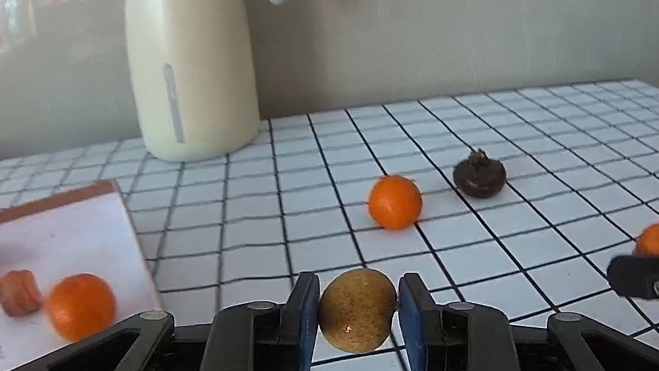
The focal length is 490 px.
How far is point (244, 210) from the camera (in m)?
0.396
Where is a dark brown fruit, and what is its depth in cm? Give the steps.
Pixel: (479, 176)
Edge pixels: (458, 163), (501, 190)
Size in the image = sqrt((501 - 458)**2 + (190 - 163)**2) = 51 px
Physical size ~ 4.1 cm
Distance = focal length * physical size / size in the image = 490 * 4.1 / 51 = 39.4 cm
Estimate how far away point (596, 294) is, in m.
0.269
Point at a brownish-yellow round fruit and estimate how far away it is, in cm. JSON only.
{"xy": [357, 317], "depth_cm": 13.5}
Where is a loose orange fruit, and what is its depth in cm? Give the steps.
Pixel: (395, 202)
Edge pixels: (367, 203), (422, 203)
Size in the image = 422 - 367 = 55 px
Physical size ~ 4.0 cm
Distance = focal length * physical size / size in the image = 490 * 4.0 / 55 = 35.6 cm
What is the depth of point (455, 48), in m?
0.656
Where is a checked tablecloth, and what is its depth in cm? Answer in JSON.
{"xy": [589, 161], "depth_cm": 44.2}
